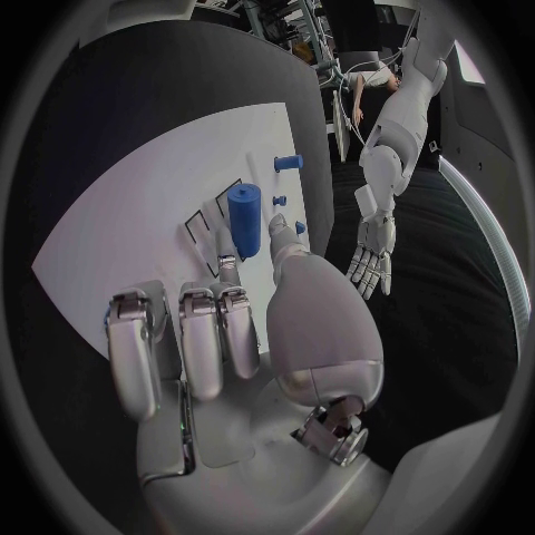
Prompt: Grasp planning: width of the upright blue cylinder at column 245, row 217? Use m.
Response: I'd put it at 0.030 metres.

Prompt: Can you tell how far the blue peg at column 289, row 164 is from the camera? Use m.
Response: That's 0.207 metres.

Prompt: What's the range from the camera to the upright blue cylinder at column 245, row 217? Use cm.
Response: Maybe 13.8 centimetres.

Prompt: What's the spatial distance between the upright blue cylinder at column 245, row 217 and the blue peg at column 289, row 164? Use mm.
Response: 125 millimetres

